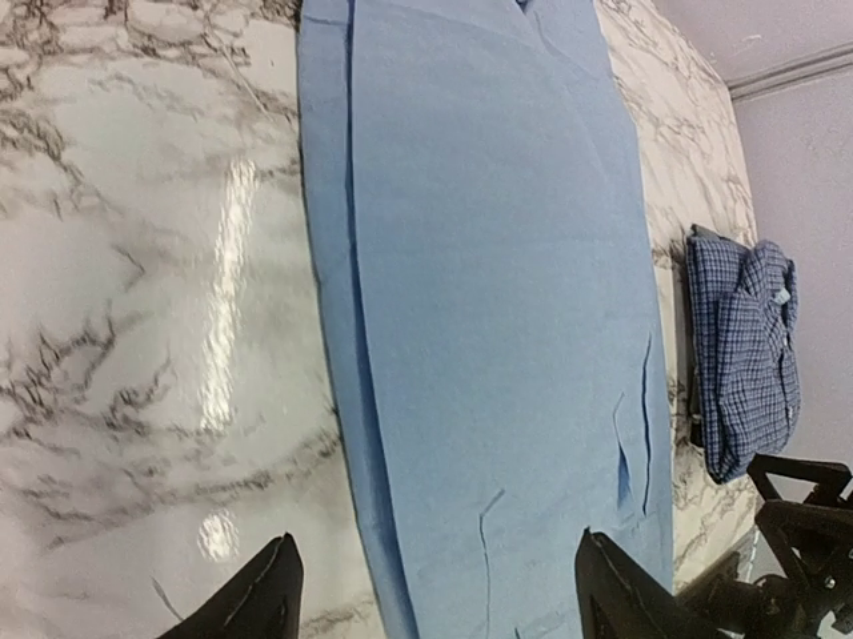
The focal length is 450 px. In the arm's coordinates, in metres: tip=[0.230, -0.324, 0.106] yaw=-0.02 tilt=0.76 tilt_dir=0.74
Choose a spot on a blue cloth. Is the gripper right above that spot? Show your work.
Blue cloth: pixel (475, 192)
Where the gripper would land: (304, 472)
Offset right in the image ≈ 0.084 m
Offset up in the image ≈ 0.129 m
Image right, in the arm's axes = (cos(yaw), sin(yaw)) = (cos(-0.02), sin(-0.02)) = (1.000, -0.020)
Image up, in the arm's axes = (-sin(yaw), cos(yaw)) = (0.020, 1.000)
Move = offset right * image right + offset up * image up = 0.084 * (1.000, -0.020) + 0.129 * (0.020, 1.000) = (0.087, 0.127) m
Target = tip + move = (0.230, -0.324) + (0.087, 0.127) = (0.317, -0.197) m
Distance to move = sqrt(0.087^2 + 0.127^2) = 0.154 m
Lined up (within 0.02 m)? 0.154 >= 0.02, so no
